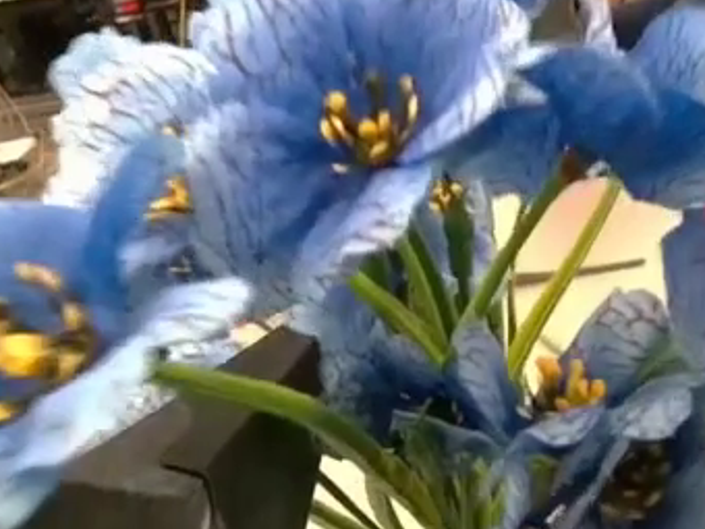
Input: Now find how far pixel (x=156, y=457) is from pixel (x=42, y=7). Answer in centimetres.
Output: Close to 536.7 cm.
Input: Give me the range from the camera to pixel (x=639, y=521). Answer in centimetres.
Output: 8.5 cm or so.
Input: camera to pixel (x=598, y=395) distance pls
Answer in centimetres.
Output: About 9.3 cm from the camera.
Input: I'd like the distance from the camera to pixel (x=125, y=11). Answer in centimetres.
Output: It's roughly 430.5 cm from the lens.
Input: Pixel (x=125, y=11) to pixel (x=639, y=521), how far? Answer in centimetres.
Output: Best guess: 476.9 cm.
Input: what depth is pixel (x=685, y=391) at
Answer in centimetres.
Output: I'd say 7.7 cm.
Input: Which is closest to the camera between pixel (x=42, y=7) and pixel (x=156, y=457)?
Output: Pixel (x=156, y=457) is nearer.
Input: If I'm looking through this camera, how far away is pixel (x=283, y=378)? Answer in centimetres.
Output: It's roughly 8.4 cm from the lens.
